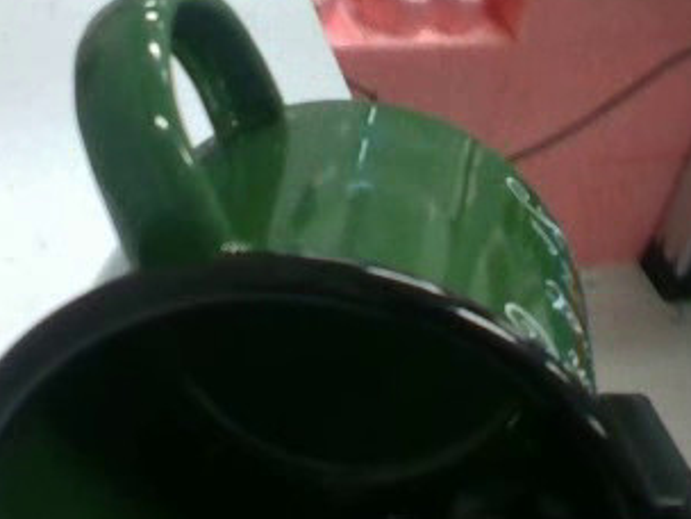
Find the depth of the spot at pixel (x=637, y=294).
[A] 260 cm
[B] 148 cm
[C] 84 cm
[B]
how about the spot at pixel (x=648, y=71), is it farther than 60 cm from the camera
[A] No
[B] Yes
[B]
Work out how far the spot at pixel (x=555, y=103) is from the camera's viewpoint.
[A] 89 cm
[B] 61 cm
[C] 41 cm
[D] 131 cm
[D]
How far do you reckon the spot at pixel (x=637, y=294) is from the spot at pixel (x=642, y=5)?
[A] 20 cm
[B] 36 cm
[B]
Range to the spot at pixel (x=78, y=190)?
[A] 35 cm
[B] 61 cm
[B]
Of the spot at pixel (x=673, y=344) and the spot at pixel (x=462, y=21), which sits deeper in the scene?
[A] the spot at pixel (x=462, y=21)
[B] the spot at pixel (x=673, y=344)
[B]
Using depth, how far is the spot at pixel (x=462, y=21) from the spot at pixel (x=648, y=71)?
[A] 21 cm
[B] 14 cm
[A]
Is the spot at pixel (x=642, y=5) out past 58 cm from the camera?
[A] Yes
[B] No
[A]
